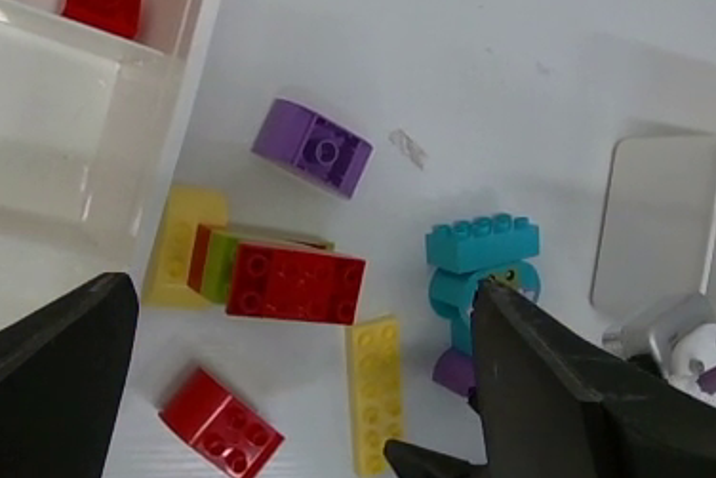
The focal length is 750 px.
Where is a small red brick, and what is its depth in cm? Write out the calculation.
Pixel: (221, 425)
Edges: (175, 388), (264, 463)
Span in the image = √((264 − 175)² + (463 − 388)²) = 116 px
Actual span ≈ 6.0 cm
Depth = focal length × actual span ÷ span in the image = 750 × 6.0 ÷ 116 = 38.8 cm
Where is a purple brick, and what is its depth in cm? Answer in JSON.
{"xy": [311, 145], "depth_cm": 39.3}
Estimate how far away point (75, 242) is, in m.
0.340
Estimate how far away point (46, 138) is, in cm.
34.4
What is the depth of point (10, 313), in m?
0.347
